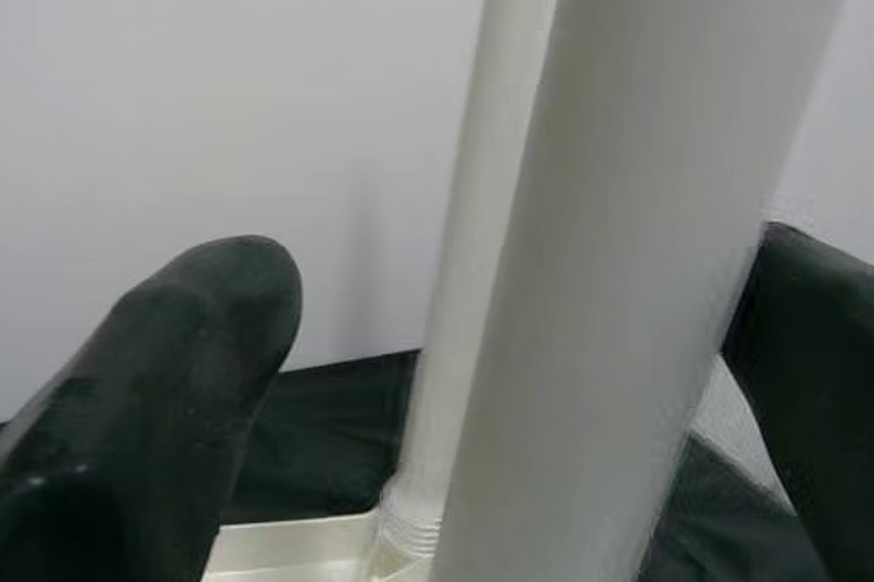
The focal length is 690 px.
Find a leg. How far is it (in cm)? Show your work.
Pixel: (655, 238)
Endpoints: (521, 169), (754, 250)
Size in the image = √((754 - 521)² + (250 - 169)²) = 247 px
True size ≈ 2.8 cm
Depth = focal length · true size / size in the image = 690 · 2.8 / 247 = 7.8 cm
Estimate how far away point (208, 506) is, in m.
0.07
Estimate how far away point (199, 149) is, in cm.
45.4
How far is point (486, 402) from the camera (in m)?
0.09
